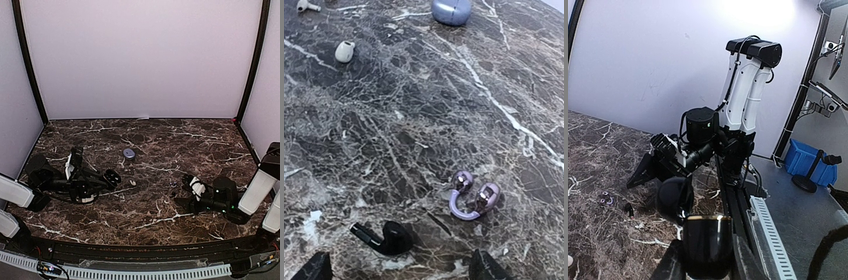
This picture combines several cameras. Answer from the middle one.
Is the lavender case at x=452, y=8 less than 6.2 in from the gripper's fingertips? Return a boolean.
false
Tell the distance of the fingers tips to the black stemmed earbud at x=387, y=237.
2.3 cm away.
